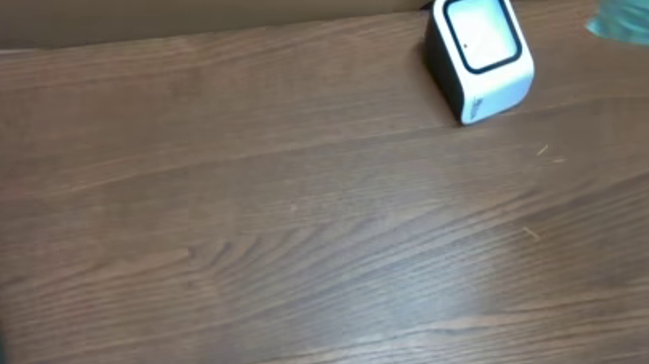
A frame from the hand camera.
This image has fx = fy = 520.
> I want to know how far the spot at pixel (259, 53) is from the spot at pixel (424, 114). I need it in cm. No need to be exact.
~20 cm
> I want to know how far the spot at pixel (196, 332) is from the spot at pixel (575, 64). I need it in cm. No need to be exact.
~53 cm
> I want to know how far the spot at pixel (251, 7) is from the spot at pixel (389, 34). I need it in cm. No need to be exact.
~16 cm
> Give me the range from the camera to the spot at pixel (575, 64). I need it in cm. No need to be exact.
62 cm from the camera.
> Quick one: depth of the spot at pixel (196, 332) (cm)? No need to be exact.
About 50 cm from the camera.
